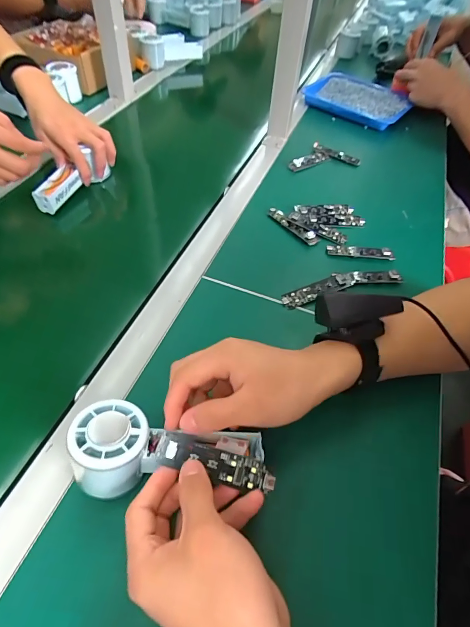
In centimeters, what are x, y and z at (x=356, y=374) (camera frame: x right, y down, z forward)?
(10.1, 5.1, 30.1)

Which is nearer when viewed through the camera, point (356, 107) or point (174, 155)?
point (356, 107)

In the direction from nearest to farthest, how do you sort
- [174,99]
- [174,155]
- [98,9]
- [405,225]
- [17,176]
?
[17,176] < [405,225] < [98,9] < [174,99] < [174,155]

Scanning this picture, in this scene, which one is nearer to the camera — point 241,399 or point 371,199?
point 241,399

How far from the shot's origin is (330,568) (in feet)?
0.974

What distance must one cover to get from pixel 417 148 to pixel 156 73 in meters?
0.628

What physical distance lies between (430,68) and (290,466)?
0.880 meters

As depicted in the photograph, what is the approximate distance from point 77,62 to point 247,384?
30.42 inches

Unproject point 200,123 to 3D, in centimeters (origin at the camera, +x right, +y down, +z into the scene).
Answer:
(-14.4, -78.6, 149.3)

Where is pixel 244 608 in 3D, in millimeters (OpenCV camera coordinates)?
(5, 156, 190)

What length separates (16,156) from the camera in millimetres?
427

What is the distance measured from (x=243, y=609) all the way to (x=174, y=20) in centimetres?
135.7

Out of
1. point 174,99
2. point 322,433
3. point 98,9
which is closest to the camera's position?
point 322,433

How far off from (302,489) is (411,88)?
2.819ft

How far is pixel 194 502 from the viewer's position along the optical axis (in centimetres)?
23.4

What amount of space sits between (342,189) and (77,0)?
99.4cm

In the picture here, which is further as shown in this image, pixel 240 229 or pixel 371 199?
pixel 371 199

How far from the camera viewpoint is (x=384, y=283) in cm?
46.9

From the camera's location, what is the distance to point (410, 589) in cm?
28.3

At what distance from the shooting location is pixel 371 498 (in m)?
0.327

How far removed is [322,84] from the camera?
2.811 ft

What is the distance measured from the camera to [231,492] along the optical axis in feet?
0.887

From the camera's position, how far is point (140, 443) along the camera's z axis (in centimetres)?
27.2
